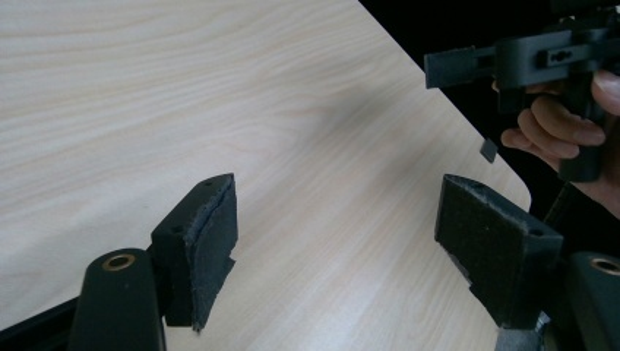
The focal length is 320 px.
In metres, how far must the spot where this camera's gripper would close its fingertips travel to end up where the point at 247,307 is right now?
0.10

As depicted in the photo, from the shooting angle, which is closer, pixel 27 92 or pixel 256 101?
pixel 27 92

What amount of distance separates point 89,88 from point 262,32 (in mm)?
164

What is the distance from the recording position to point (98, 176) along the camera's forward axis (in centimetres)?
16.9

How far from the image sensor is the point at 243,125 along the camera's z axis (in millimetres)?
236

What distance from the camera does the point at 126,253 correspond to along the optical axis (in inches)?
2.82

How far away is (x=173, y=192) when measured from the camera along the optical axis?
18.5 centimetres

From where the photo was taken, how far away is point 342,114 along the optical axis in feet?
0.99

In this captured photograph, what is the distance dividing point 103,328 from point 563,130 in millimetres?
272

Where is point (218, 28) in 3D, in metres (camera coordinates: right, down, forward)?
(-0.080, -0.128, 0.275)

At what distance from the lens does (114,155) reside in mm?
179

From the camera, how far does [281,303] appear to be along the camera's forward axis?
18.4 centimetres

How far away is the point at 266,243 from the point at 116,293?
0.461ft

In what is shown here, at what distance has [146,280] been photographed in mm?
63

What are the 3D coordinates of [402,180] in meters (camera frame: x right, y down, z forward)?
(0.086, 0.005, 0.296)

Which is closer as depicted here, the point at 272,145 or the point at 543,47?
the point at 543,47

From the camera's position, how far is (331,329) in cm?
19.0

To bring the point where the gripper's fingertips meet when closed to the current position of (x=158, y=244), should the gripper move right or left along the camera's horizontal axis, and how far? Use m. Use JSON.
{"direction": "left", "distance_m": 0.044}

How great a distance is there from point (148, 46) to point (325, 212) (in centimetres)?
17.6

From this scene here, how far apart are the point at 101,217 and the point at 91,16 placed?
0.15m

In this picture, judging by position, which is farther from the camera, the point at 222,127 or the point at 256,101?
the point at 256,101

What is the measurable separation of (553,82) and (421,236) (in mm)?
148

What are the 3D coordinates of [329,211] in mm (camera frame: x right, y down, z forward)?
(14, 26, 236)

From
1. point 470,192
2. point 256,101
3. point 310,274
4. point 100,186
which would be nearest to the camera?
point 470,192

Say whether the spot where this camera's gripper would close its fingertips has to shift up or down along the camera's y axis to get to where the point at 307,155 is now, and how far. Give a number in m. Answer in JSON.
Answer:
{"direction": "up", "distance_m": 0.023}

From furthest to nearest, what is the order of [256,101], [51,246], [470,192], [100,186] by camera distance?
[256,101], [100,186], [51,246], [470,192]

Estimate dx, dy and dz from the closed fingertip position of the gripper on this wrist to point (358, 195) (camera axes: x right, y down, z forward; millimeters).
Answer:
(30, 8, 145)
